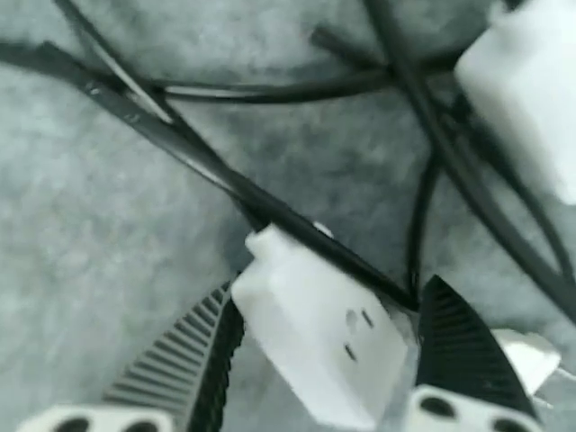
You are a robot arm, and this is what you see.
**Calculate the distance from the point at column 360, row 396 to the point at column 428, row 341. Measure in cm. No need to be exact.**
4 cm.

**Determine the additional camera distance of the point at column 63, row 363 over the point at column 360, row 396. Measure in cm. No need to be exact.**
3 cm.

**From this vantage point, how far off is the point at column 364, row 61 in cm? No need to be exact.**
11 cm.

